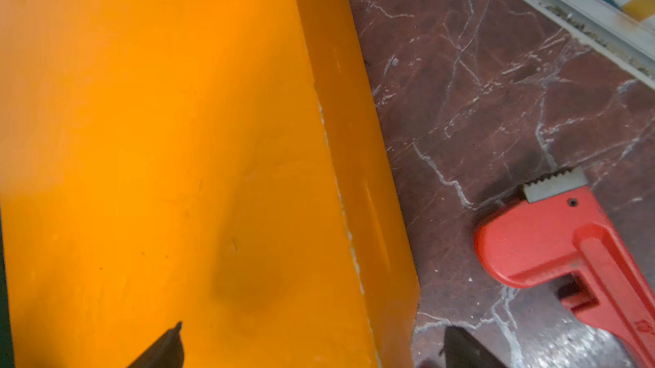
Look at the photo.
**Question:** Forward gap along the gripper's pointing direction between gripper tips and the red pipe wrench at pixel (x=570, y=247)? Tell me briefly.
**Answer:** 5.0 cm forward.

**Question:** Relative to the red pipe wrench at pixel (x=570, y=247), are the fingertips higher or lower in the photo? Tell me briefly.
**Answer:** The fingertips are lower in the photo.

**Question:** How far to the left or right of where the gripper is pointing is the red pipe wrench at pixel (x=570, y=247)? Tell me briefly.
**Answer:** Maybe 12.7 cm right.

